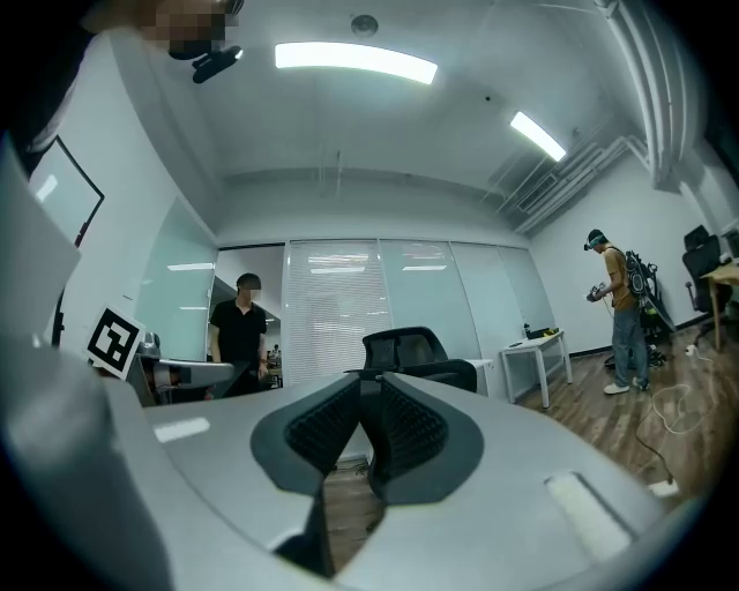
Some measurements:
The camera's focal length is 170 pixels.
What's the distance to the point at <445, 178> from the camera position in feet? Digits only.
7.6

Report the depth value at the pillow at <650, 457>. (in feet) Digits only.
Not found

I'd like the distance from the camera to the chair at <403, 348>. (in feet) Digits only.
2.0

